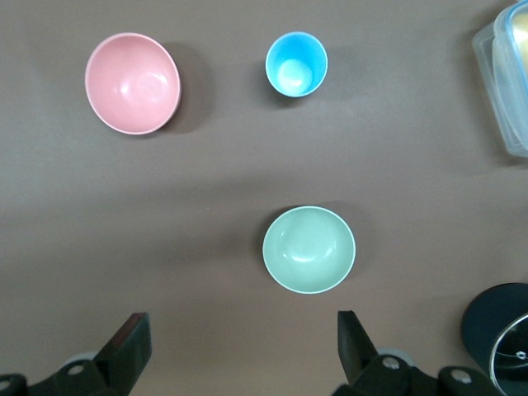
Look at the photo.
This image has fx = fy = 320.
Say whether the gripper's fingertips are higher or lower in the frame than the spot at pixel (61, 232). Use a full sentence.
In the frame, the gripper's fingertips appear lower than the spot at pixel (61, 232).
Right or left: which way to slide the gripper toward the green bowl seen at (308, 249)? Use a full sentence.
The lateral correction needed for the green bowl is to the right.
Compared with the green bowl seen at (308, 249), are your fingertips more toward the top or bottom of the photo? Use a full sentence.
The fingertips are nearer the bottom of the photo than the green bowl seen at (308, 249).
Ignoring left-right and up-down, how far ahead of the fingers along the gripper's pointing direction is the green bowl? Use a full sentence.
Looking down the gripper's axis, the fingertips are behind the green bowl by 0.35 m.
